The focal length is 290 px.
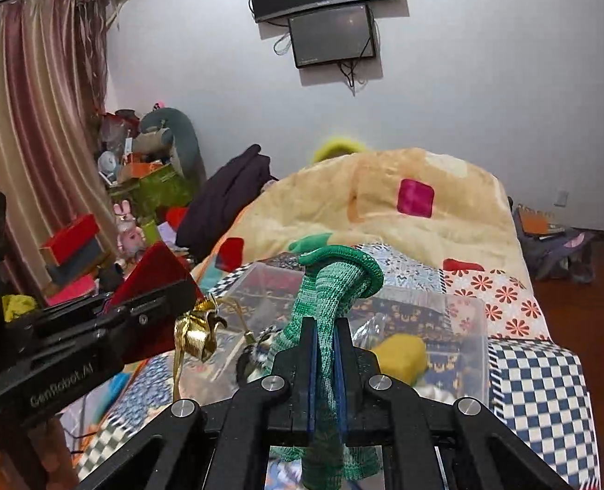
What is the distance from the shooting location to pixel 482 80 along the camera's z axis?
100.2 centimetres

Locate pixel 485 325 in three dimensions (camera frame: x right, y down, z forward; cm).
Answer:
(16.0, 6.9, 20.8)

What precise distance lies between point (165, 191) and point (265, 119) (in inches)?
28.35

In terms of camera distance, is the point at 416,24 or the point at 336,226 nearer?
the point at 336,226

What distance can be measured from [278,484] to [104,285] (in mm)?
782

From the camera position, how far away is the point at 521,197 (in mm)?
1223

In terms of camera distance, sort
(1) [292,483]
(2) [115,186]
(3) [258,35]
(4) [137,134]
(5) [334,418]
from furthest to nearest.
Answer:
(4) [137,134]
(2) [115,186]
(3) [258,35]
(1) [292,483]
(5) [334,418]

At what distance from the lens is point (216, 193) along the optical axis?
87.8cm

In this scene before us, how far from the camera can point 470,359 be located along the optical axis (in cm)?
21.5

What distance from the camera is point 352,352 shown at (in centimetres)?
9.3

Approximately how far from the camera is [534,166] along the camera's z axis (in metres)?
1.106

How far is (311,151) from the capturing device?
1.532 metres

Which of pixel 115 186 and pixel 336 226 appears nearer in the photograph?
pixel 336 226

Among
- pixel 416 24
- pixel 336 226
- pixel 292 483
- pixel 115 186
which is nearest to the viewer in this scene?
pixel 292 483

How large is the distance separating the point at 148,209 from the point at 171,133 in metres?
0.490

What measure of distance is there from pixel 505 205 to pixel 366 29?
100.7 centimetres

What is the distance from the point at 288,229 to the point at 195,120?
53.90 inches

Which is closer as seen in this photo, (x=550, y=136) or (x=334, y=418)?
(x=334, y=418)

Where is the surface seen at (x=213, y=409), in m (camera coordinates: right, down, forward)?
(-0.026, 0.046, 0.069)

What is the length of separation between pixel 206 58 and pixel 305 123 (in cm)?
75.4

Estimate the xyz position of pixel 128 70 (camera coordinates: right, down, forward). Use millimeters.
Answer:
(-1310, -1305, 1548)

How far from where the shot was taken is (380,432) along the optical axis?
6.0cm

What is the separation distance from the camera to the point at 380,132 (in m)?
1.345
